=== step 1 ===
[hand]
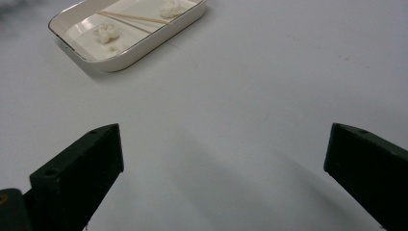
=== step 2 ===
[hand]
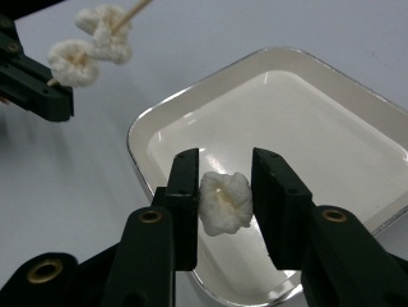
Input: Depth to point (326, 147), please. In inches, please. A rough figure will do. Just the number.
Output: 7
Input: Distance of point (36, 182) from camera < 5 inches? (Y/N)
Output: N.
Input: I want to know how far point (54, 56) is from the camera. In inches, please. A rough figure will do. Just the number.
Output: 7
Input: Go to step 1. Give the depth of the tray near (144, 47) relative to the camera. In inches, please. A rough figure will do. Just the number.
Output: 8
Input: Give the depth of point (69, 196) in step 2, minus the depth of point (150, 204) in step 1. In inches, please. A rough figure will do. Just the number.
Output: 3
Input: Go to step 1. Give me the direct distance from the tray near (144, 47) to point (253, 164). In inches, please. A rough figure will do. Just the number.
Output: 6
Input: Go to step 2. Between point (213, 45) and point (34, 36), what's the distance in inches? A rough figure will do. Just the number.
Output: 10
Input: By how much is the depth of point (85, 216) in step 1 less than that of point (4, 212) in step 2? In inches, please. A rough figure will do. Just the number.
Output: 5
